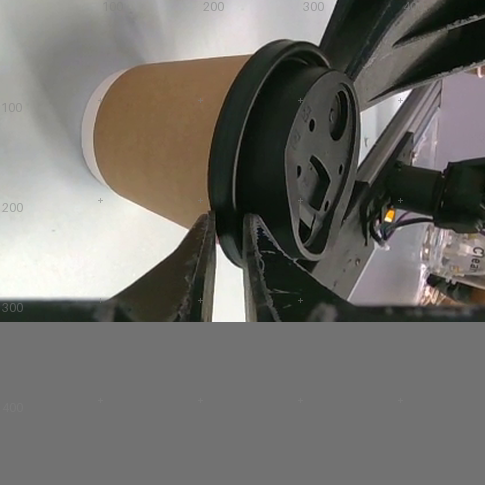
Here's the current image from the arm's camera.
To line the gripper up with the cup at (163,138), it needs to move 2 centimeters to the left.
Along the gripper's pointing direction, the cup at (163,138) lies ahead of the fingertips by 3 centimeters.
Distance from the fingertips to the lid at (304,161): 3 centimeters.
